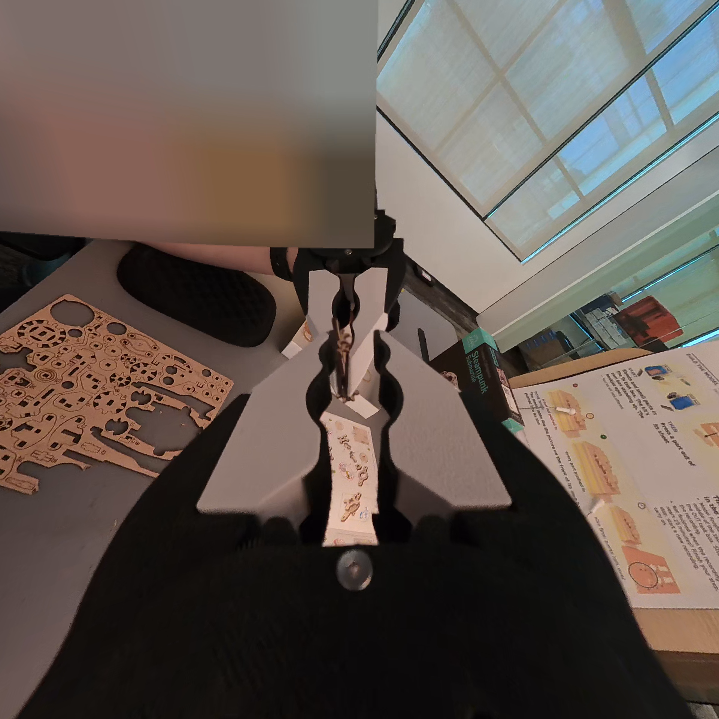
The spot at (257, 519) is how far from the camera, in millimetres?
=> Maybe 63 millimetres.
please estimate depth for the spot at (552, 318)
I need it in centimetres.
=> It's about 330.7 centimetres away.
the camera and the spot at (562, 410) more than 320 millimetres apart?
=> Yes
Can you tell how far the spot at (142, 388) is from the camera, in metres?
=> Looks like 0.297 metres.
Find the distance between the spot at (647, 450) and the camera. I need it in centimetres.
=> The spot at (647, 450) sits about 37.4 centimetres away.
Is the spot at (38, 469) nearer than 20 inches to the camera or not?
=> Yes
